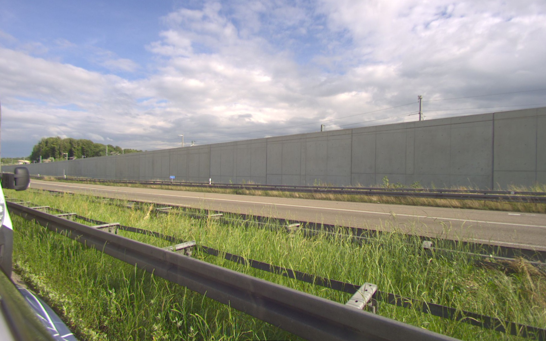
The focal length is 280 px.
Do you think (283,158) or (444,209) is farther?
(283,158)

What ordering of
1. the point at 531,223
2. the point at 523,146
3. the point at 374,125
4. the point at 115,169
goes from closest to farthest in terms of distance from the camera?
the point at 531,223 → the point at 523,146 → the point at 374,125 → the point at 115,169

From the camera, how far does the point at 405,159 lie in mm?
22536

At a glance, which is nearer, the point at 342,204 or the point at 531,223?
the point at 531,223

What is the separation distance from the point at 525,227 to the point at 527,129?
510 inches

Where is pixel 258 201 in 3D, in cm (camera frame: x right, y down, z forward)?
(-65, 201, 1837)

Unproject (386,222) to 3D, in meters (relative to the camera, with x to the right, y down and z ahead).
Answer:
(4.03, 1.78, 9.76)

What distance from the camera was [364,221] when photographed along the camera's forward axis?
10.0 meters

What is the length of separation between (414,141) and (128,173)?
49397 millimetres

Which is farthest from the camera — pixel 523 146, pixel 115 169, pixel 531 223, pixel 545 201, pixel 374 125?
pixel 115 169

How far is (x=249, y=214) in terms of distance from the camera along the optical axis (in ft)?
38.9

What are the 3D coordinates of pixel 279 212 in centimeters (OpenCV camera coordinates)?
(50, 185, 1265)

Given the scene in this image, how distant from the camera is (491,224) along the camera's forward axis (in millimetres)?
9483

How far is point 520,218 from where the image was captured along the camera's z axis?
10.9 meters

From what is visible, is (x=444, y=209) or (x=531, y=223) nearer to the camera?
(x=531, y=223)

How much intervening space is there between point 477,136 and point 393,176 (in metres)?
6.15

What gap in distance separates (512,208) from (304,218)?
35.3 feet

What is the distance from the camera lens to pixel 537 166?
1768 cm

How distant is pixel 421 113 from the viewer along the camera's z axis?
134ft

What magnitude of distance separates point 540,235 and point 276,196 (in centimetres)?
1663

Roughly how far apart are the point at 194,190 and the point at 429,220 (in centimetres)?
2408

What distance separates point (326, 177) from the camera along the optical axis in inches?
1060

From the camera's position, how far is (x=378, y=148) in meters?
23.9
